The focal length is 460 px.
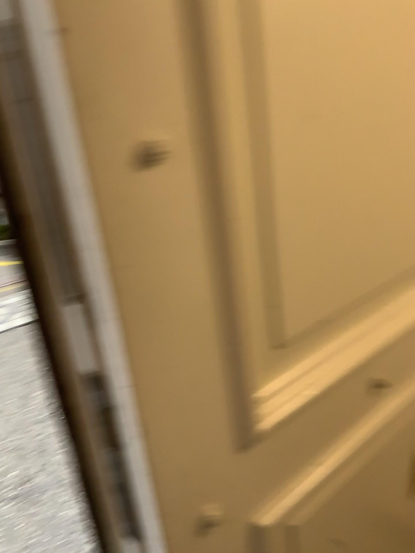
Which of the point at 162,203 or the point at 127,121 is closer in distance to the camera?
the point at 127,121

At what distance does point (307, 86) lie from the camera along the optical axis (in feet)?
1.89

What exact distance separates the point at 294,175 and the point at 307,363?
0.26 meters

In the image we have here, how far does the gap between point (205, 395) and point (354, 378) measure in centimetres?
23

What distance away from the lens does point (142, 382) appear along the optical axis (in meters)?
0.46

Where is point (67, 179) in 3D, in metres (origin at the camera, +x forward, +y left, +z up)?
(0.38, 0.12, 0.08)

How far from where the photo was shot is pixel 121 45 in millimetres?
374

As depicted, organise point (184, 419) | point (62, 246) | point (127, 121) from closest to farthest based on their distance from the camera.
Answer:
1. point (127, 121)
2. point (62, 246)
3. point (184, 419)

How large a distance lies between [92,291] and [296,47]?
0.39 m

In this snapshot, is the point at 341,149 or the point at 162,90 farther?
the point at 341,149

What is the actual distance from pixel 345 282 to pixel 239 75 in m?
0.30

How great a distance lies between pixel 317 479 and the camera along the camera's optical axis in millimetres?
666

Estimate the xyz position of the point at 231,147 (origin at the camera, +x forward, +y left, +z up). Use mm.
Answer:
(473, -26, 128)

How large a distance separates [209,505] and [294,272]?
33 centimetres

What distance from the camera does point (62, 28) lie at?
351mm

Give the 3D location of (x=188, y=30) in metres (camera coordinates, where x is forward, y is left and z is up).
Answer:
(0.46, 0.02, 0.24)

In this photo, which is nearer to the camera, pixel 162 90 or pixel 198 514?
pixel 162 90

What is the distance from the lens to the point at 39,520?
195cm

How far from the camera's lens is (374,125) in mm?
536

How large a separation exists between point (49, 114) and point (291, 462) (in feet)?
1.86

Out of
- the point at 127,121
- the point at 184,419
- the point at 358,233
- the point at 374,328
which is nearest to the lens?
the point at 127,121

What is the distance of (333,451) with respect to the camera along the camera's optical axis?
2.12 feet

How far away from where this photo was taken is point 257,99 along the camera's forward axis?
50 cm
